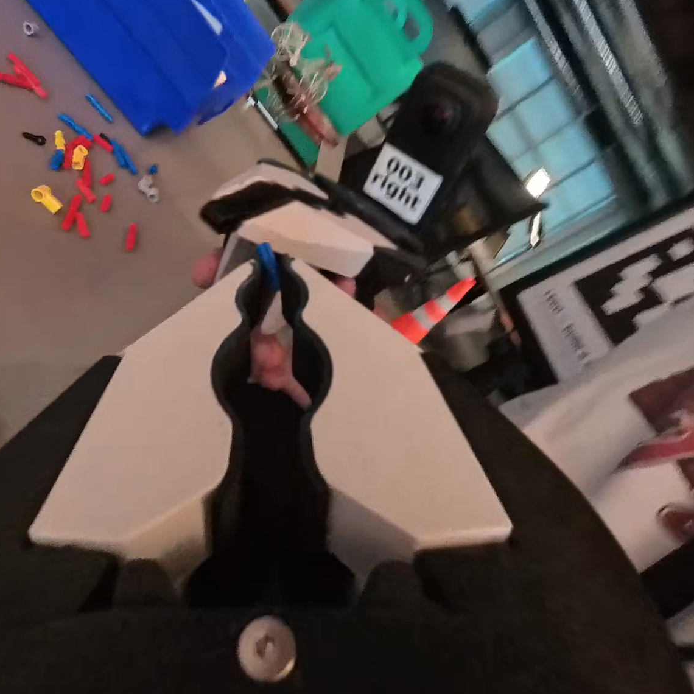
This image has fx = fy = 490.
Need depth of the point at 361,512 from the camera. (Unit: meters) 0.071
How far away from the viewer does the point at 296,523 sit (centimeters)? 28.0
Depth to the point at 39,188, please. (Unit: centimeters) 23.7
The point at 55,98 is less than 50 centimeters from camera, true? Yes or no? yes
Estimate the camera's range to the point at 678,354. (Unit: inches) 12.0
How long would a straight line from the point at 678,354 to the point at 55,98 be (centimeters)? 41.4
